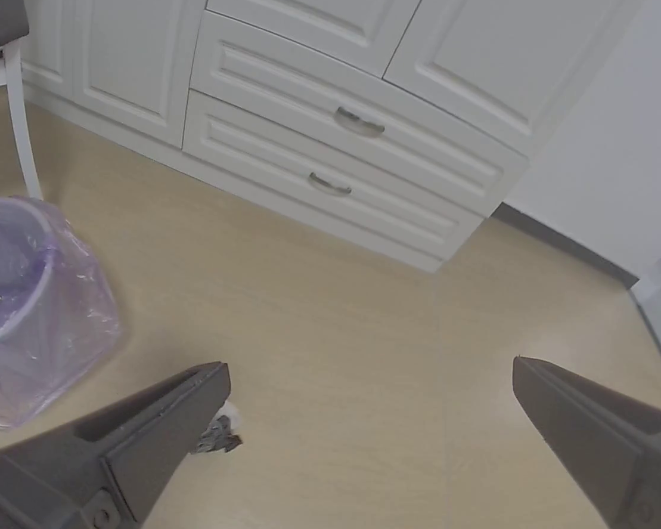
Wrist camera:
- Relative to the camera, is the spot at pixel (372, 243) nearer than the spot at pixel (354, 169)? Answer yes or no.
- No
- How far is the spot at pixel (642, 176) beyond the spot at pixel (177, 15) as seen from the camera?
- 0.512 meters
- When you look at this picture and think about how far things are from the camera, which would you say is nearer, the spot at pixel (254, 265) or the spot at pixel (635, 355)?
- The spot at pixel (254, 265)
